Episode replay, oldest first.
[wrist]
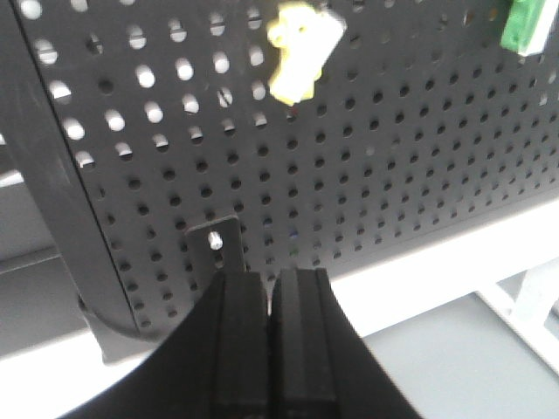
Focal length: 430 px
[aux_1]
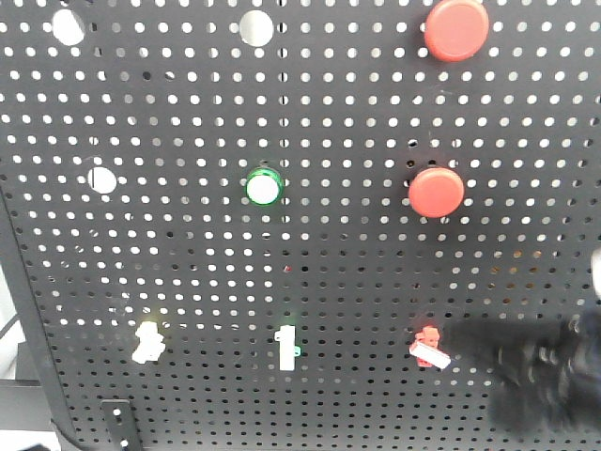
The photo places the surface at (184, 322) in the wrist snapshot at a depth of 8.7 cm.
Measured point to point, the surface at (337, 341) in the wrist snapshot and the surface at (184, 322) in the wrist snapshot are 3.0 cm apart.
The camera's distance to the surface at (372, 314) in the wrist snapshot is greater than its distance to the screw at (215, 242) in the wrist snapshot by 6.2 cm.
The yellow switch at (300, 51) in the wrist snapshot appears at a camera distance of 17.8 cm.
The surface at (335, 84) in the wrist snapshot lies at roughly 20.8 cm from the camera.
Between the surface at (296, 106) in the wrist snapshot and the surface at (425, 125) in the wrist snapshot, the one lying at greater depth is the surface at (425, 125) in the wrist snapshot.
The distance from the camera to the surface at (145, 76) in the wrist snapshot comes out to 17.4 cm.
